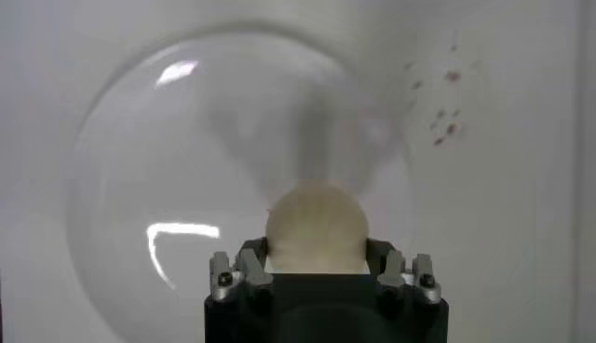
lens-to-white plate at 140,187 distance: 11.4 in
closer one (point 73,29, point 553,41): Point 73,29
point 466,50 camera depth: 12.7 in
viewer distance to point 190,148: 11.6 in
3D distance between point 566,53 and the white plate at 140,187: 18.6 in
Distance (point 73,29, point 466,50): 15.3 in
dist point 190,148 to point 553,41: 15.9 in
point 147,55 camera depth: 11.3 in
